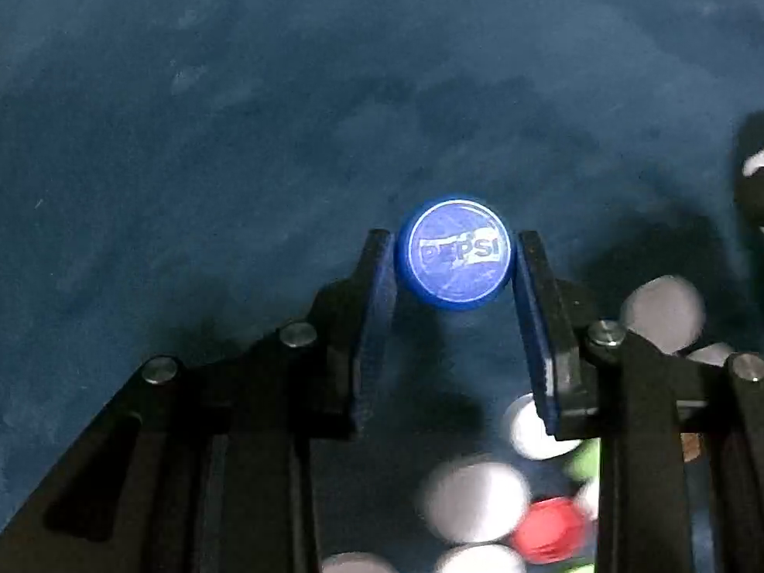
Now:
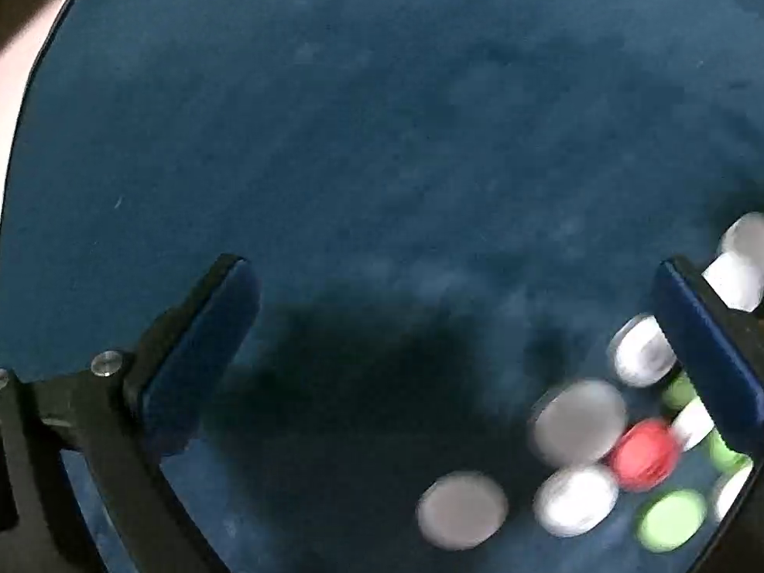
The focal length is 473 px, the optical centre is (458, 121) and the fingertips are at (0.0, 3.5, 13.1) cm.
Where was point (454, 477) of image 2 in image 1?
[342, 559]
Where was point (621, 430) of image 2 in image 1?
[524, 505]
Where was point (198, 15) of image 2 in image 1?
[79, 27]
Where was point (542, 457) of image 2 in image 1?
[439, 535]
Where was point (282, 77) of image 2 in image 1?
[157, 104]
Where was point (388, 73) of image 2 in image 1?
[271, 105]
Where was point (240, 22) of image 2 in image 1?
[120, 38]
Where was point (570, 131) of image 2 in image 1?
[466, 180]
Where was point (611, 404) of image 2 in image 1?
[510, 479]
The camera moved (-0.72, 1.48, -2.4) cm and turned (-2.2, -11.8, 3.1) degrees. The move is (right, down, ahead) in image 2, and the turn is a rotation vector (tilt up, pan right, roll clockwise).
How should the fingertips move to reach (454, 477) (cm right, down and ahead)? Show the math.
In image 1: (342, 559)
Lens distortion: too large to triangulate
Estimated depth ≈ 15.9 cm
Right of the camera ≈ -0.2 cm
Down from the camera ≈ 15.1 cm
Offset = (right, down, depth) − fingertips = (-0.2, 15.1, 15.9) − (0.0, 3.5, 13.1) = (-0.2, 11.6, 2.8) cm
Between the fingers? no
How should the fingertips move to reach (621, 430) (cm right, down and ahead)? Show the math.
In image 1: (524, 505)
Lens distortion: too large to triangulate
Estimated depth ≈ 16.3 cm
Right of the camera ≈ 7.1 cm
Down from the camera ≈ 13.3 cm
Offset = (right, down, depth) − fingertips = (7.1, 13.3, 16.3) − (0.0, 3.5, 13.1) = (7.1, 9.8, 3.2) cm
Between the fingers? no
